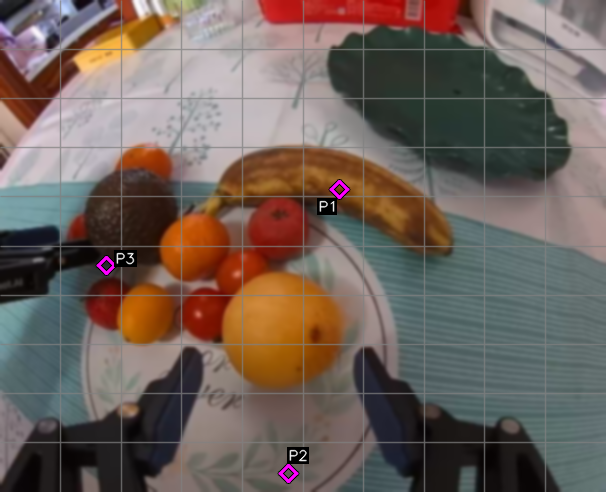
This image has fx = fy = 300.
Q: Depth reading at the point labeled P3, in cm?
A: About 18.5 cm
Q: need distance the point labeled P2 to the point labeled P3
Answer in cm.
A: About 18.8 cm
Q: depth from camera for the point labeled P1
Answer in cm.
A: About 15.8 cm
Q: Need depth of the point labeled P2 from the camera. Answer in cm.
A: About 11.8 cm
